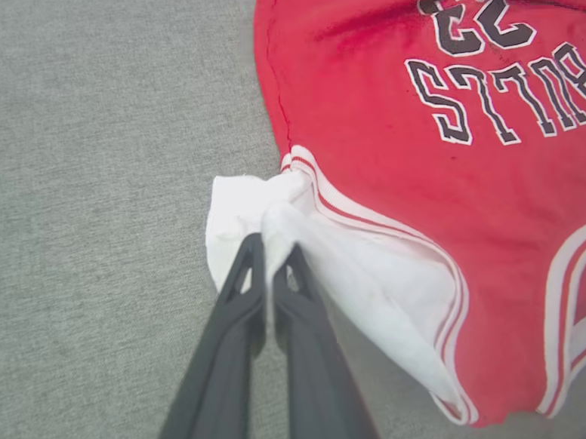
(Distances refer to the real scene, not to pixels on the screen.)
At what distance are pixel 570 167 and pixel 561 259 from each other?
0.065 metres

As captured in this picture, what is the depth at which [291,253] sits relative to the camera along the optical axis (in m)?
0.089

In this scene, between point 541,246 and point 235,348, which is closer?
point 235,348

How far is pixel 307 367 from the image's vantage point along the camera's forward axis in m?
0.066

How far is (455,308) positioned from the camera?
0.181 meters

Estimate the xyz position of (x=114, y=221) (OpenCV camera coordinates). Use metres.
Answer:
(-0.089, 0.001, 0.182)

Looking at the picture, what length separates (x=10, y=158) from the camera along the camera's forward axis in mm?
188

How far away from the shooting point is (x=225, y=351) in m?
0.067

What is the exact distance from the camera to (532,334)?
7.25 inches

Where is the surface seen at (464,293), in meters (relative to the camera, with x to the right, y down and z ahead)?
(0.086, 0.037, 0.186)

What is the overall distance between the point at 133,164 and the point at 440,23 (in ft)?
0.786

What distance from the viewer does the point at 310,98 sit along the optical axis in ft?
0.747

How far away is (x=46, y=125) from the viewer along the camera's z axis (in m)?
0.199

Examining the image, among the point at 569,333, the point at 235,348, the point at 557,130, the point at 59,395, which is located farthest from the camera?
the point at 557,130

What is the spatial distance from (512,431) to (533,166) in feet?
0.491

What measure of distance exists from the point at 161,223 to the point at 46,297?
0.061 m

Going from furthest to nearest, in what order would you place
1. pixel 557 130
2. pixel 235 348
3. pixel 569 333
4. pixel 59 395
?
1. pixel 557 130
2. pixel 569 333
3. pixel 59 395
4. pixel 235 348

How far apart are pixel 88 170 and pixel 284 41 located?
14.5 cm

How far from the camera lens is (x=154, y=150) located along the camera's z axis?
0.658 ft

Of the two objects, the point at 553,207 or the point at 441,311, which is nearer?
the point at 441,311

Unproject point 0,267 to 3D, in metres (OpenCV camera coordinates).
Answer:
(-0.136, 0.022, 0.166)

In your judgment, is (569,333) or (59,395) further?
(569,333)
